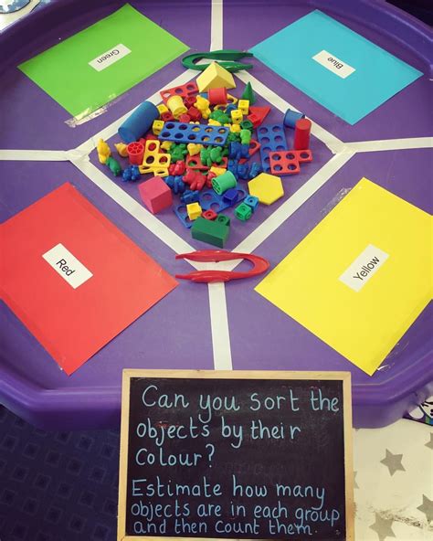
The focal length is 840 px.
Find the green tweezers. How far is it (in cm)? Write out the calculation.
Pixel: (218, 58)
Edge pixels: (182, 60), (253, 55)
Span in pixels = sqrt((253 - 182)^2 + (60 - 55)^2) = 71 px
Actual span: about 13.4 cm
Depth = focal length * actual span / span in pixels = 840 * 13.4 / 71 = 158.5 cm
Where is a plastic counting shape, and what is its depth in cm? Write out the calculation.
Pixel: (195, 133)
Edge pixels: (161, 132), (227, 135)
Span in pixels = sqrt((227 - 161)^2 + (135 - 132)^2) = 66 px
Actual span: about 11.4 cm
Depth = focal length * actual span / span in pixels = 840 * 11.4 / 66 = 145.1 cm
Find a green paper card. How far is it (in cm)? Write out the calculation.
Pixel: (102, 60)
Edge pixels: (40, 86), (170, 35)
Span in pixels = sqrt((170 - 40)^2 + (86 - 35)^2) = 140 px
Actual span: about 26.7 cm
Depth = focal length * actual span / span in pixels = 840 * 26.7 / 140 = 160.2 cm
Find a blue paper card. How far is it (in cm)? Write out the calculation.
Pixel: (334, 65)
Edge pixels: (265, 39), (400, 89)
Span in pixels = sqrt((400 - 265)^2 + (89 - 39)^2) = 144 px
Actual span: about 27.2 cm
Depth = focal length * actual span / span in pixels = 840 * 27.2 / 144 = 158.7 cm
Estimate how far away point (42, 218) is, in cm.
140.5
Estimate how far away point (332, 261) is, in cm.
134.4
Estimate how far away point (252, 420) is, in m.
1.168
